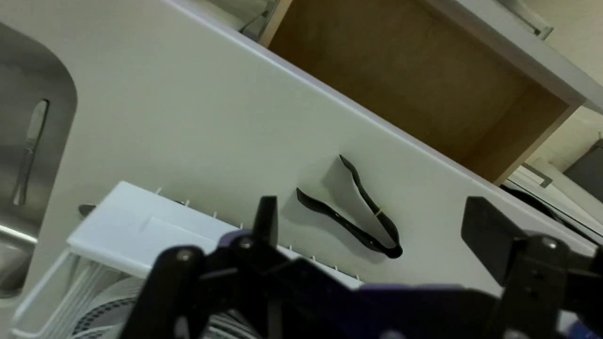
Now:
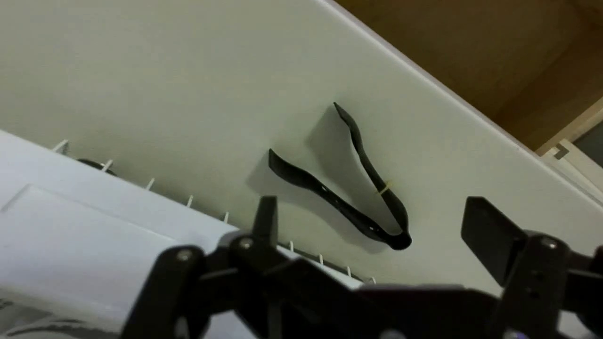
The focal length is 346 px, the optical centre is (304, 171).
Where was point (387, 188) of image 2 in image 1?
[380, 211]
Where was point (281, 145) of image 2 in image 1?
[304, 185]
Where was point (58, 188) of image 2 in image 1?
[169, 218]
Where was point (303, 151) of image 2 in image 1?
[320, 189]
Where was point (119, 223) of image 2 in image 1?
[205, 240]
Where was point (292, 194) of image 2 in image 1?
[314, 220]
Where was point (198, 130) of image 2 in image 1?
[248, 177]
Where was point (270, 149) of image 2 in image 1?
[297, 188]
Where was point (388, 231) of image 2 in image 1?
[385, 245]
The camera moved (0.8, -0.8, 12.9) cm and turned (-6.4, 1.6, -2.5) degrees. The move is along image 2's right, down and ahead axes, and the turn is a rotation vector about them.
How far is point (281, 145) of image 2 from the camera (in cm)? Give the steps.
In image 1: (304, 185)
Lens distortion: small
Without the rotation = (304, 185) rotated by (6.4, -1.6, 2.5) degrees = (295, 146)
Shift in x = 295 − 281 = 14 px
Pixels from centre = 295 − 304 = -9 px
Depth = (focal length × move right − pixels from centre × move ahead) ÷ shift = (346 × 0.8 − (-9) × 12.9) ÷ 14 = (276.8 − (-116.1)) ÷ 14 = 392.9 ÷ 14 = 28.1 cm
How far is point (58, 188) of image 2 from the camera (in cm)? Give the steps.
In image 1: (169, 218)
Lens distortion: small
Without the rotation = (169, 218) rotated by (6.4, -1.6, 2.5) degrees = (158, 173)
Shift in x = 158 − 58 = 100 px
Pixels from centre = 158 − 304 = -146 px
Depth = (focal length × move right − pixels from centre × move ahead) ÷ shift = (346 × 0.8 − (-146) × 12.9) ÷ 100 = (276.8 − (-1883.4)) ÷ 100 = 2160.2 ÷ 100 = 21.6 cm
